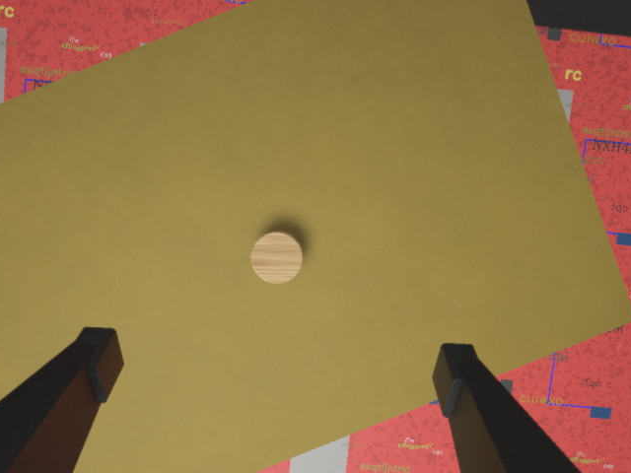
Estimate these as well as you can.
Prompt: what depth is the cylinder at pixel <277, 256> at
Response: 425 mm

Prompt: Depth to the surface at <371, 286>, please.
Response: 452 mm

Prompt: The surface at <620, 37> is less than 300 mm from camera, true?
Response: no

Prompt: Please tell me the depth of the surface at <176, 449> as seen from the camera.
Response: 459 mm

